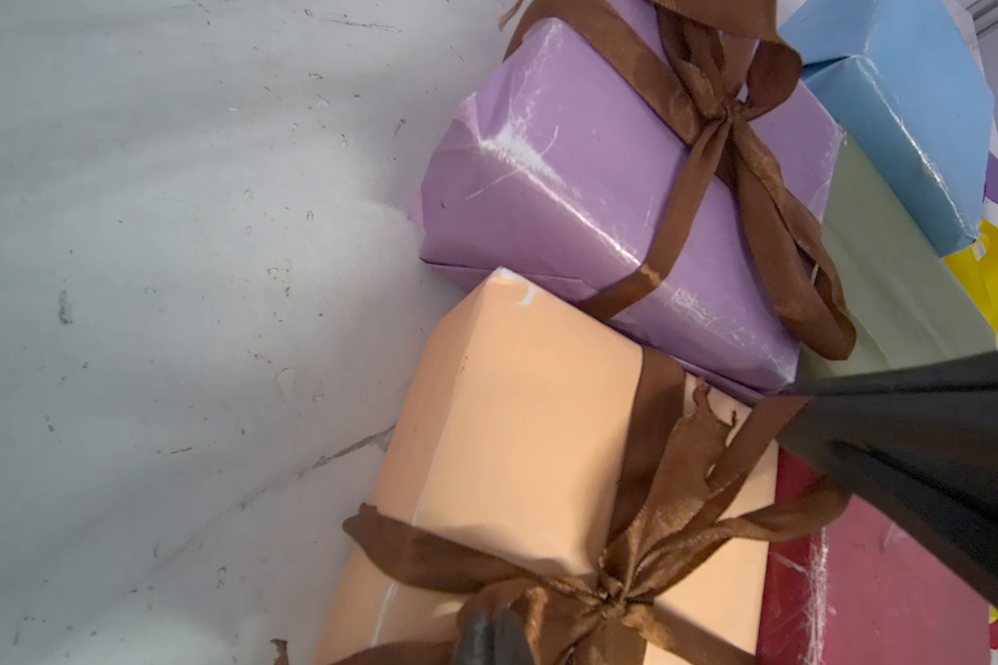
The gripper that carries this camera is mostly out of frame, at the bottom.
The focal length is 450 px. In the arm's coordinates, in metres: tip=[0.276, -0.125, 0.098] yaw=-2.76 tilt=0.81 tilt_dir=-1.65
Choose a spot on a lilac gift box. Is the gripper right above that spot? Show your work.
Lilac gift box: at (557, 160)
Going straight down, the gripper lands at: (408, 577)
Offset right in the image ≈ 0.016 m
Offset up in the image ≈ 0.113 m
Image right, in the arm's axes = (cos(yaw), sin(yaw)) = (cos(-2.76), sin(-2.76)) = (-0.928, -0.372)
Image up, in the arm's axes = (-sin(yaw), cos(yaw)) = (0.372, -0.928)
Move = offset right * image right + offset up * image up = 0.016 * (-0.928, -0.372) + 0.113 * (0.372, -0.928) = (0.027, -0.111) m
Goal = tip + move = (0.276, -0.125) + (0.027, -0.111) = (0.303, -0.236) m
Length of the move = sqrt(0.027^2 + (-0.111)^2) = 0.114 m
Lined up (within 0.02 m)? 0.114 >= 0.02, so no
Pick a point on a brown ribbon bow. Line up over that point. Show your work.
Brown ribbon bow: at (712, 24)
Going straight down, the gripper lands at: (408, 577)
Offset right in the image ≈ 0.069 m
Offset up in the image ≈ 0.167 m
Image right, in the arm's axes = (cos(yaw), sin(yaw)) = (cos(-2.76), sin(-2.76)) = (-0.928, -0.372)
Image up, in the arm's axes = (-sin(yaw), cos(yaw)) = (0.372, -0.928)
Move = offset right * image right + offset up * image up = 0.069 * (-0.928, -0.372) + 0.167 * (0.372, -0.928) = (-0.002, -0.181) m
Goal = tip + move = (0.276, -0.125) + (-0.002, -0.181) = (0.274, -0.306) m
Length of the move = sqrt((-0.002)^2 + (-0.181)^2) = 0.181 m
Lined up before moving (within 0.02 m)? 0.181 >= 0.02, so no
